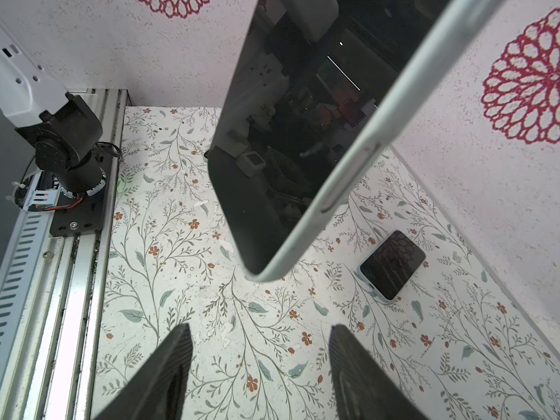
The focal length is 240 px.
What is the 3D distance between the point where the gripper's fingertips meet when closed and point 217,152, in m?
0.08

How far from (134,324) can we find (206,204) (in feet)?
0.71

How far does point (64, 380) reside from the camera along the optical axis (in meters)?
0.26

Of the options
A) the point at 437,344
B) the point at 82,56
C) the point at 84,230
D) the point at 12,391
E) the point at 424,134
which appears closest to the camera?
the point at 12,391

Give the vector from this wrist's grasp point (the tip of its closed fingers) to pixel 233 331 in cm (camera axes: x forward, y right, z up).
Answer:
(24.3, -5.9, -11.6)

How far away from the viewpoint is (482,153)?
557mm

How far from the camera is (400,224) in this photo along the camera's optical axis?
1.784ft

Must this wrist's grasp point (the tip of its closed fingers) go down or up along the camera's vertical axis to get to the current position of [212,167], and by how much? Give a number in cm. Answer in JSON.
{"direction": "up", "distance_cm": 6.9}

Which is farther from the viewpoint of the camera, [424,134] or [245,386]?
[424,134]

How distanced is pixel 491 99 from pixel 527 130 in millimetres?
89

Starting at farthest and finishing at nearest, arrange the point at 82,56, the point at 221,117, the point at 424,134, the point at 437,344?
1. the point at 424,134
2. the point at 82,56
3. the point at 437,344
4. the point at 221,117

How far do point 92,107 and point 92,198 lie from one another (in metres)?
0.28

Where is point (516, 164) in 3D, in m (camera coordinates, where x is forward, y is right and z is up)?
(0.508, 0.471, 0.087)

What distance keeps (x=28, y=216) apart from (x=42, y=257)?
83mm

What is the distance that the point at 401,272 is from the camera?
1.497 ft

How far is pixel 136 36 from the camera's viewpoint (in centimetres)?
51.2

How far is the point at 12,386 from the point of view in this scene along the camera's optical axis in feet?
0.81

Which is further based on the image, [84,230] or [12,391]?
[84,230]

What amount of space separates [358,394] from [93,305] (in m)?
0.38

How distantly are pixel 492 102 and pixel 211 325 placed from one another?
0.69 metres

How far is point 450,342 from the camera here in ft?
1.36

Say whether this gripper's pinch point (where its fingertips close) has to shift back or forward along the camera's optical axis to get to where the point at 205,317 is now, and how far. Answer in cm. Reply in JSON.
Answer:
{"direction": "forward", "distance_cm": 24.3}

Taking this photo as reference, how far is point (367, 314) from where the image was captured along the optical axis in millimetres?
406

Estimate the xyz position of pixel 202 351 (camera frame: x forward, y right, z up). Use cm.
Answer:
(31.4, -10.6, -17.8)

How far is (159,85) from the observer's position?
60.8 cm

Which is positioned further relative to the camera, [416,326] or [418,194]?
[418,194]

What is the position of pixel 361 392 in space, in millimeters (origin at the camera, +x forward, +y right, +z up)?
(70, 23, -48)
